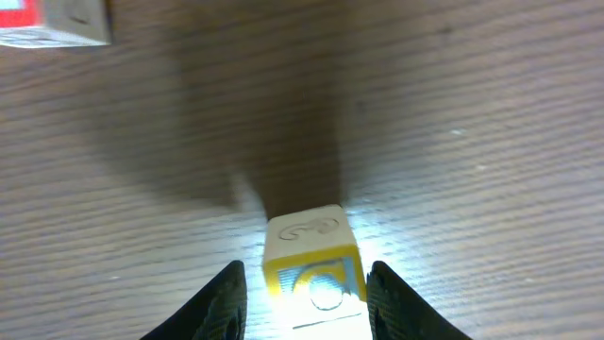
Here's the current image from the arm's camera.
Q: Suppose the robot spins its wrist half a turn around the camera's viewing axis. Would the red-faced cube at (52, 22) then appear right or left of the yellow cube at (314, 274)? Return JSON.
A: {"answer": "right"}
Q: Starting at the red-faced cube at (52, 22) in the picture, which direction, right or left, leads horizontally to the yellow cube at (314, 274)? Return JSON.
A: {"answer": "right"}
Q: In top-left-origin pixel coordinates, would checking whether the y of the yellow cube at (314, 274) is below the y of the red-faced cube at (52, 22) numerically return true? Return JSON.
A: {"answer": "no"}
